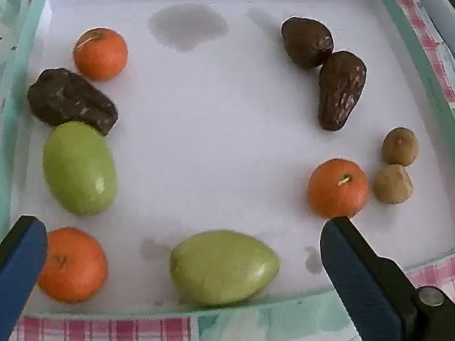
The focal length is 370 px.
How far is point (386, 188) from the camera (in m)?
0.20
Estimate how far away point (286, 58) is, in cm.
26.0
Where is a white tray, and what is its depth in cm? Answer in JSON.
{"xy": [213, 127], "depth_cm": 23.0}
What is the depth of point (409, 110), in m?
0.24
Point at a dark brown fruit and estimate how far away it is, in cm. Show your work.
Location: (71, 104)
Edge pixels: (35, 81), (110, 131)
Apparent span = √((110 − 35)² + (131 − 81)²) = 90 px
True span ≈ 5.4 cm
Distance from the camera = focal length × true span ÷ apparent span = 370 × 5.4 ÷ 90 = 22.2 cm
